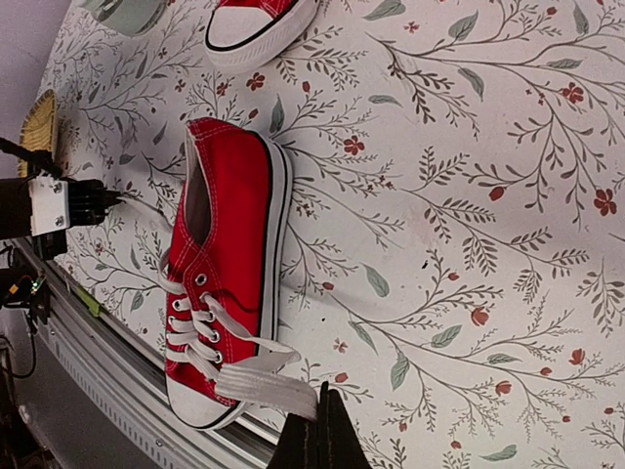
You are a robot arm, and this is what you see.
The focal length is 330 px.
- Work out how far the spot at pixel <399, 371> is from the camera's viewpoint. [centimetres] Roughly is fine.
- Approx. 21 cm
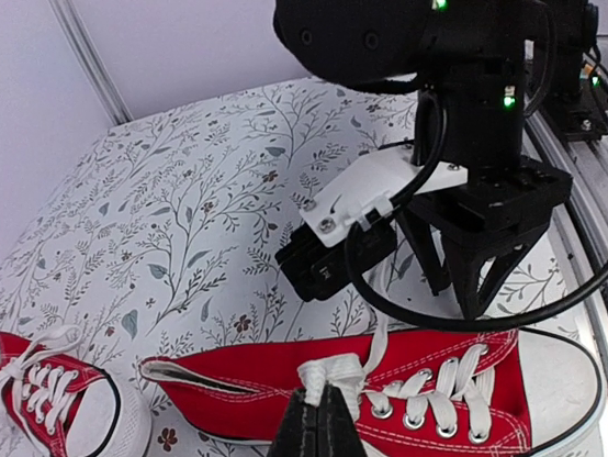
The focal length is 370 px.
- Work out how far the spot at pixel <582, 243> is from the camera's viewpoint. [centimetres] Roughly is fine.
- Approx. 25 cm
